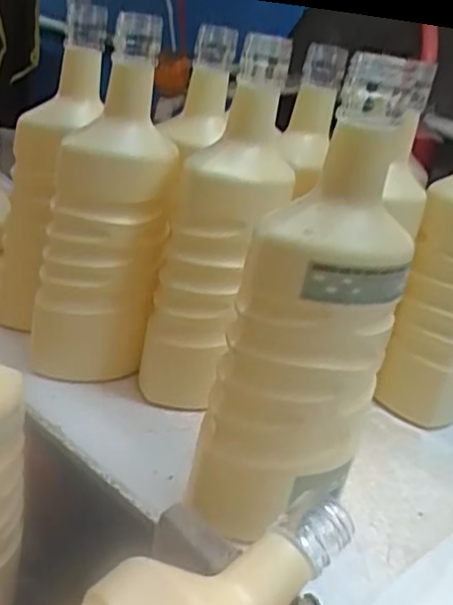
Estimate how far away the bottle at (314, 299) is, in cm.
34.2
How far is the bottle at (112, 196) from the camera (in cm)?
47.6
